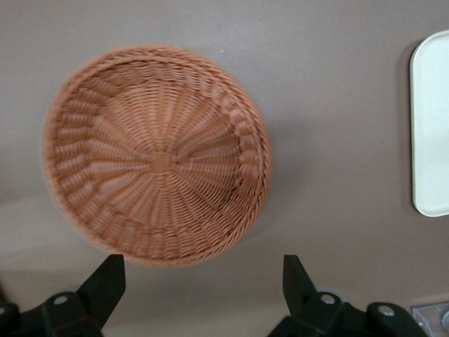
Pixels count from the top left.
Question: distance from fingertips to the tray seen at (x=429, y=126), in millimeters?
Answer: 396 mm

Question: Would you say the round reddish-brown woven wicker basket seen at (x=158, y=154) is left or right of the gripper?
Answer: Left

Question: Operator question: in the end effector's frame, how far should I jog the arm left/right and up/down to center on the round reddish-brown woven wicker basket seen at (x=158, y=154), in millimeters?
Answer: 83 mm to the left, 40 mm up

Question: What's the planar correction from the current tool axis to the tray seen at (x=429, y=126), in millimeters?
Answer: 305 mm to the right, 80 mm up

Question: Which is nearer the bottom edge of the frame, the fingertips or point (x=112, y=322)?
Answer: Point (x=112, y=322)

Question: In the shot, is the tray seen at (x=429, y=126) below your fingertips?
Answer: No

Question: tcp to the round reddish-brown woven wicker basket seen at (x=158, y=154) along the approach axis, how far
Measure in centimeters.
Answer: 23.0 cm

